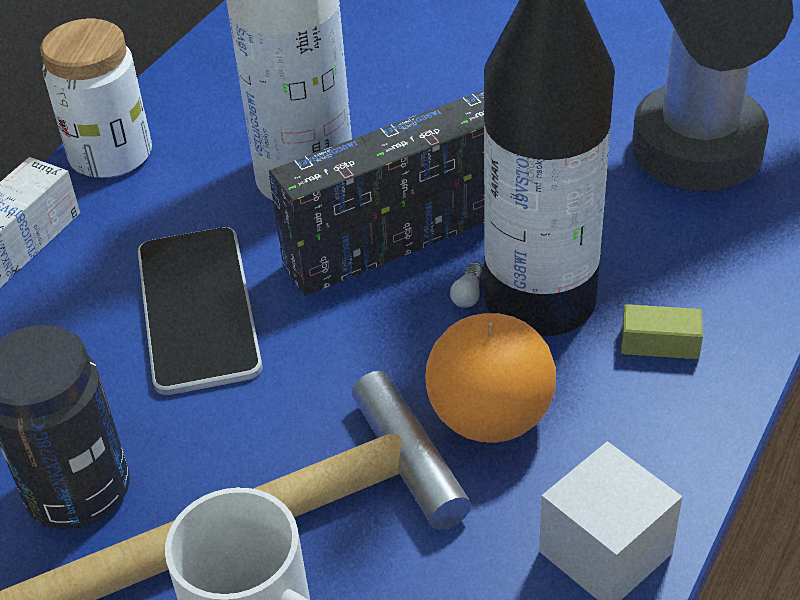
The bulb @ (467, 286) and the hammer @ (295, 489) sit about 0.199 metres from each other.
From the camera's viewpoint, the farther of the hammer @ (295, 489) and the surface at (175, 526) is the hammer @ (295, 489).
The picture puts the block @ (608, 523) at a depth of 0.704 metres.
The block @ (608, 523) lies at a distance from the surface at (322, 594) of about 0.166 metres.
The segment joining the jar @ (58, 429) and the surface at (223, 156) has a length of 0.363 metres.
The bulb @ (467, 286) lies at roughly 0.885 metres from the camera.
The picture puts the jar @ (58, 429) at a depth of 0.717 metres.
